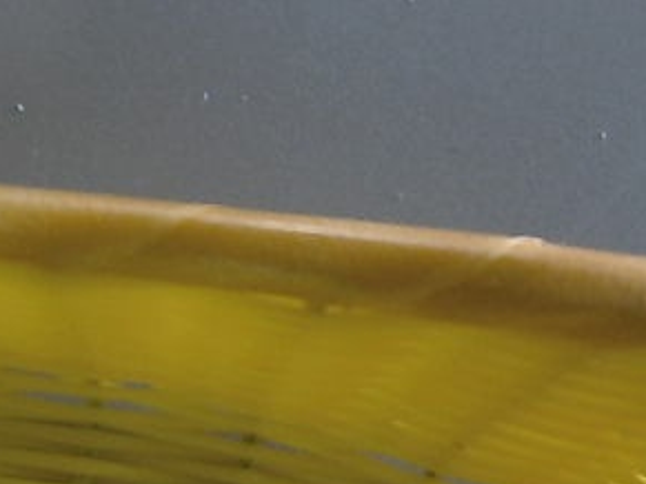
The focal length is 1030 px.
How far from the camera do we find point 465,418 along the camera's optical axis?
0.574 feet

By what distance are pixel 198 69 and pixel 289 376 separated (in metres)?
0.07

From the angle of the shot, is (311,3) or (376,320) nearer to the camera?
(376,320)

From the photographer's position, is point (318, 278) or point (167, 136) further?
point (167, 136)

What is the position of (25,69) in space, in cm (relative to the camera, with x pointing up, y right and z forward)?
(3.6, -6.2, 21.4)

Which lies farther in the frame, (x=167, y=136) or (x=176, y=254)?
(x=167, y=136)

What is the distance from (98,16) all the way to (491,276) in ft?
0.37

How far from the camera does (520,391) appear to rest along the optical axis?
16.4 centimetres

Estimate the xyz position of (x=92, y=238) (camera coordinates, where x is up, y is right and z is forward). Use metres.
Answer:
(0.001, -0.032, 0.139)

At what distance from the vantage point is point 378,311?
0.482 ft

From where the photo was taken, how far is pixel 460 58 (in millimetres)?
218

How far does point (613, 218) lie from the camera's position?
0.21 meters

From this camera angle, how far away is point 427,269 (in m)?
0.14

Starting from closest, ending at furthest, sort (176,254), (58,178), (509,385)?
(176,254)
(509,385)
(58,178)

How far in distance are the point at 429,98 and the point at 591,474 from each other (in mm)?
81

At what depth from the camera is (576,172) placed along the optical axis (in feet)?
0.71

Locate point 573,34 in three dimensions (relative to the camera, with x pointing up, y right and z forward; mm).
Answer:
(41, 50, 220)

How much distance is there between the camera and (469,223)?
21.2 centimetres

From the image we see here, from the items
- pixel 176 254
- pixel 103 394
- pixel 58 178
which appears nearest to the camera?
pixel 176 254

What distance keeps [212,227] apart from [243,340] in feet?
0.09

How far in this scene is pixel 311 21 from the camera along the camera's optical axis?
218 millimetres

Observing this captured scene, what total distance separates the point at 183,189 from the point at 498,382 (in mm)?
81

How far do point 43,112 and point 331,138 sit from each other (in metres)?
0.06
